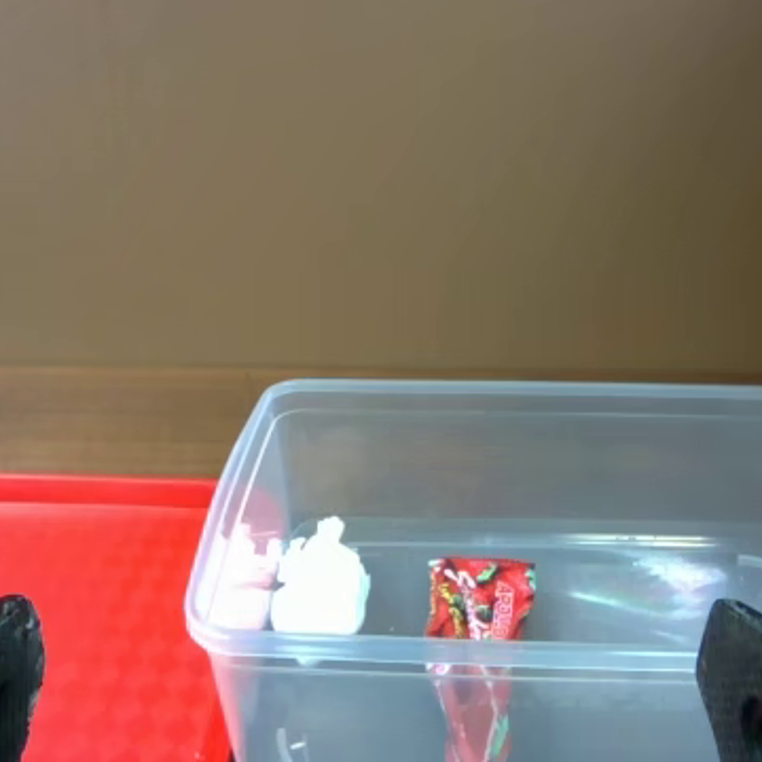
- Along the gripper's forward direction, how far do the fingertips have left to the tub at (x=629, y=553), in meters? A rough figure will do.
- about 0.24 meters
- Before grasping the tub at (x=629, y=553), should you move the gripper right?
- yes
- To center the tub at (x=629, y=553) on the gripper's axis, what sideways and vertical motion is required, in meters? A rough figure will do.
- right by 0.15 meters / down by 0.18 meters
